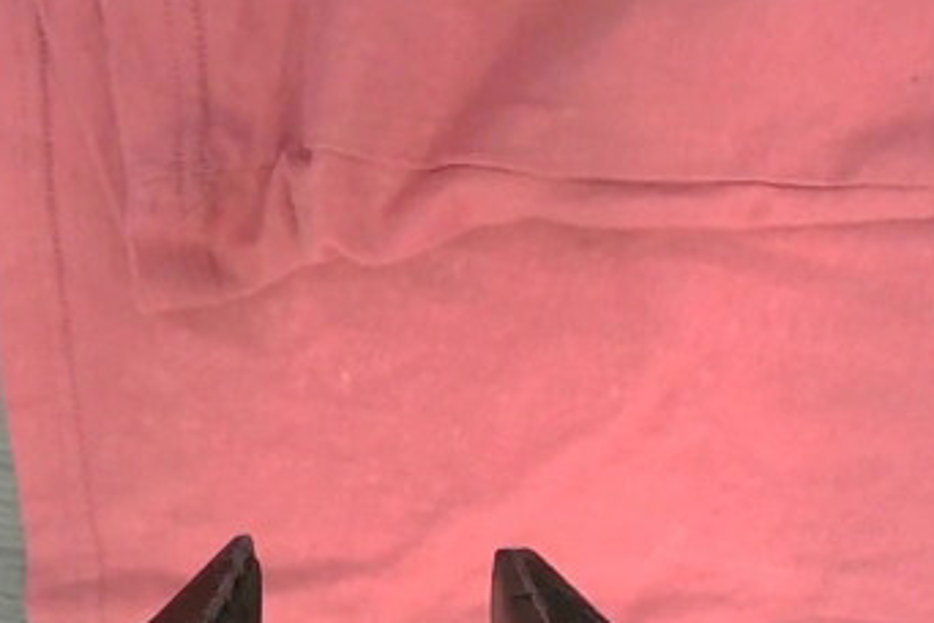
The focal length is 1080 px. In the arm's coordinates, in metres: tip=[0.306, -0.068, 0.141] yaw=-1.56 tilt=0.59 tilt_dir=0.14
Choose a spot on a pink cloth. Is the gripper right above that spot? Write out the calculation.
Pink cloth: pixel (891, 430)
Going straight down, the gripper lands at: (430, 365)
Gap right in the picture ≈ 0.116 m
Gap up in the picture ≈ -0.014 m
Picture right, in the arm's axes = (cos(yaw), sin(yaw)) = (cos(-1.56), sin(-1.56)) = (0.011, -1.000)
Picture up, in the arm's axes = (-sin(yaw), cos(yaw)) = (1.000, 0.011)
Move = gap right × picture right + gap up × picture up = 0.116 × (0.011, -1.000) + (-0.014) × (1.000, 0.011) = (-0.013, -0.116) m
New position = tip + move = (0.306, -0.068) + (-0.013, -0.116) = (0.293, -0.184) m
Distance to move = √((-0.013)² + (-0.116)²) = 0.117 m
Lined up (within 0.02 m)? 0.117 ≥ 0.02, so no
